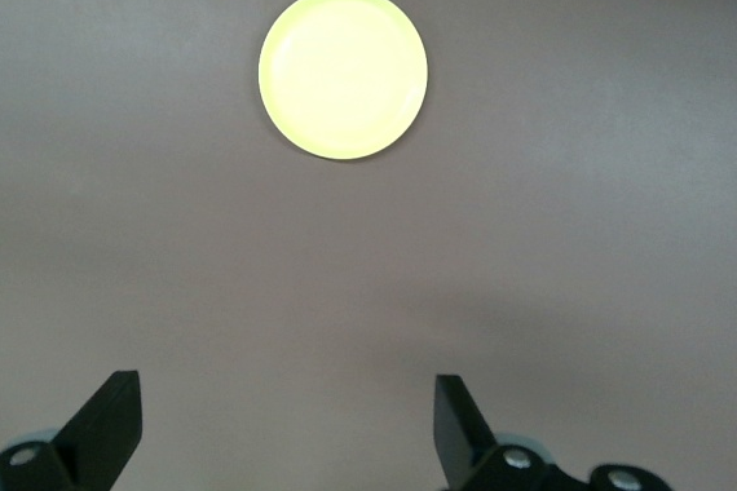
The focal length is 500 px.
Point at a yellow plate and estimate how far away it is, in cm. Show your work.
Location: (343, 73)
Edge pixels: (259, 73), (427, 73)
Span in the image = 427 - 259 = 168 px
Real span: about 18.6 cm
Distance from the camera = focal length * real span / span in the image = 500 * 18.6 / 168 = 55.4 cm
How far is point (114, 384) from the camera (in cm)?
13.6
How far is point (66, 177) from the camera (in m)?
0.586
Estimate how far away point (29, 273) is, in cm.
60.0
